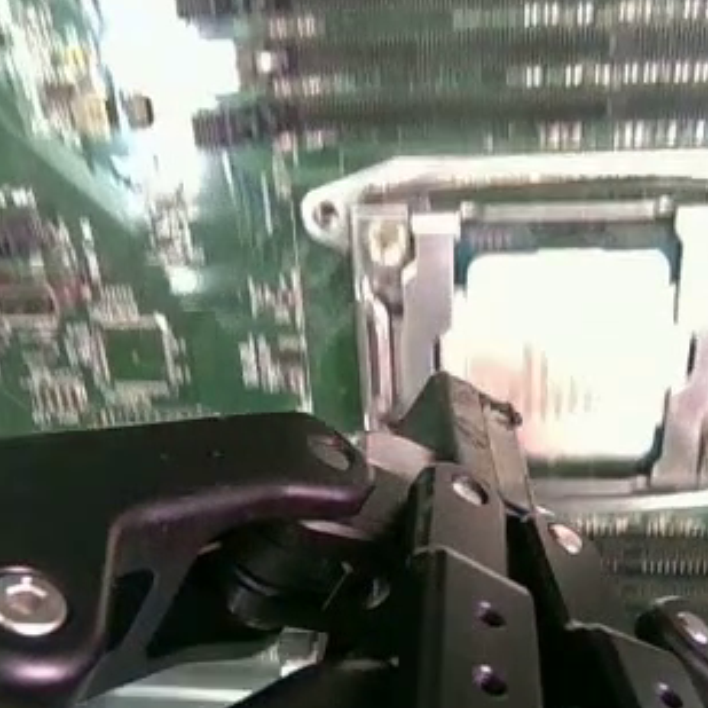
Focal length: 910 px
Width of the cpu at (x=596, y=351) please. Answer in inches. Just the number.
1.9
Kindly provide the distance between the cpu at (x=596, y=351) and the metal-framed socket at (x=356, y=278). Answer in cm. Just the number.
5.1
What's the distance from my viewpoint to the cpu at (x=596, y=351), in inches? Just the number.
7.2
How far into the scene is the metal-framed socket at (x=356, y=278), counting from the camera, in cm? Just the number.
18.3
